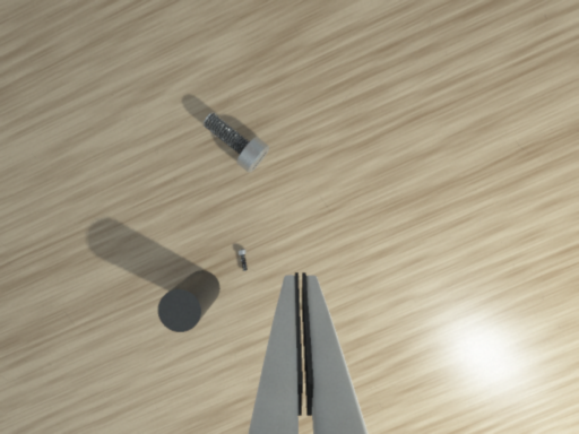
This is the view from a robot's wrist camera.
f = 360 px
How far is point (107,42) from the bolt at (243,259) (mm)? No need to be exact.
around 238 mm
In terms of depth, which comes first from the camera: point (347,78) or the cylinder at (188,301)?
the cylinder at (188,301)
please estimate depth for the bolt at (243,259)
(in mm) No need to be exact.
around 338 mm
